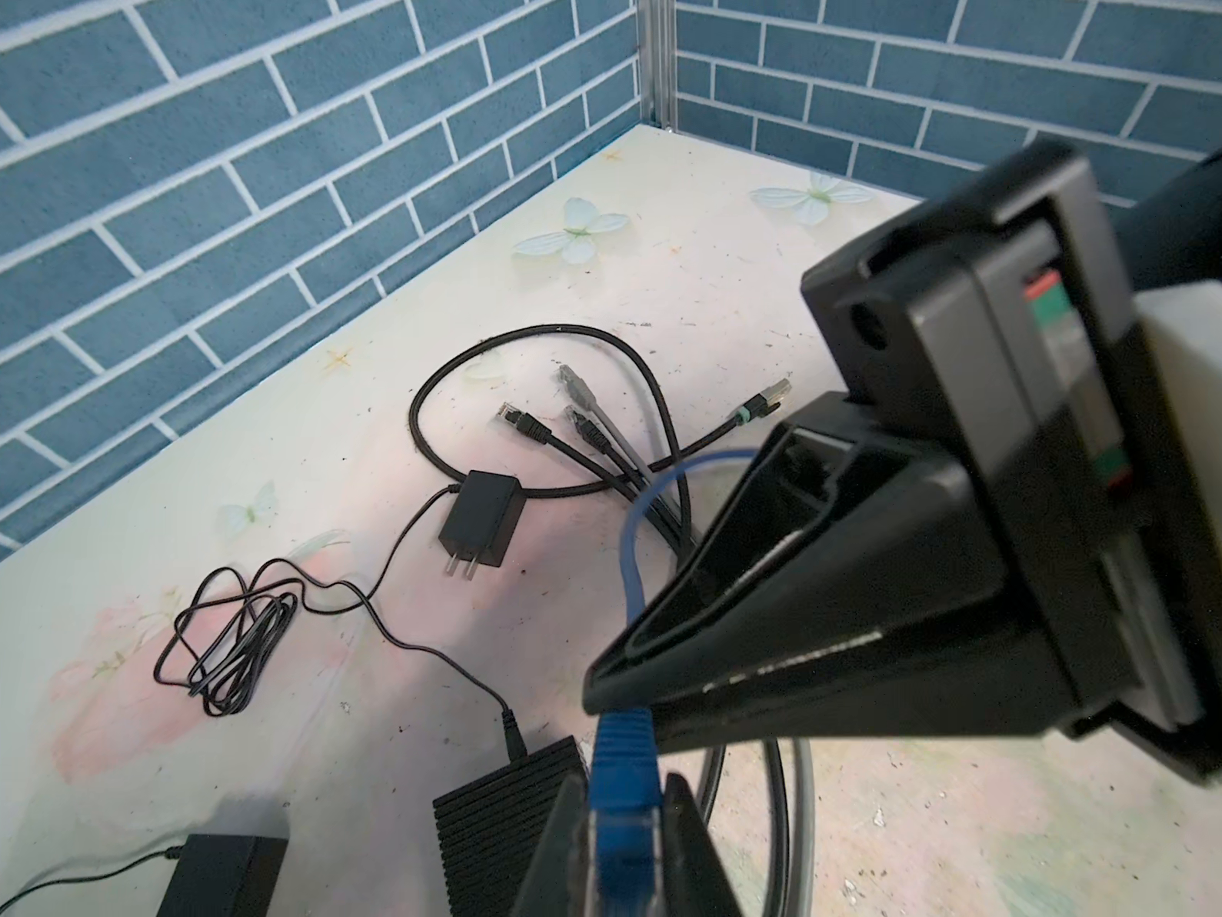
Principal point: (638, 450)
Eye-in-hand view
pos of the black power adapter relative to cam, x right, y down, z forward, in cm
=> (-8.4, 1.2, 31.4)
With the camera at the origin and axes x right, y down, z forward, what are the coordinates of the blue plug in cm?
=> (0.1, 4.7, 8.6)
